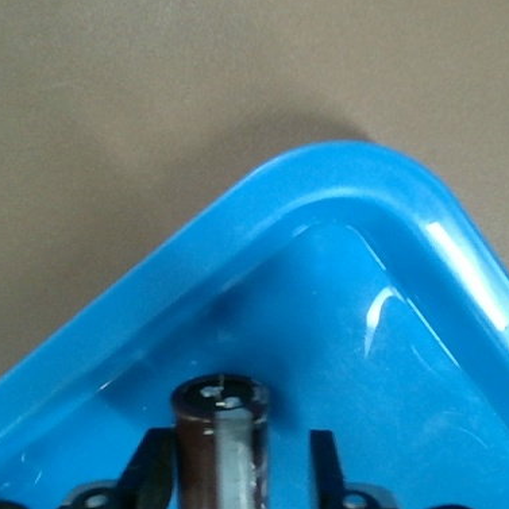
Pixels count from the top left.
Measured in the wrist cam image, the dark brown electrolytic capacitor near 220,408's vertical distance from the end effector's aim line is 28 millimetres up.
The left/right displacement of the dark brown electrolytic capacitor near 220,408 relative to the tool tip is 4 millimetres left.
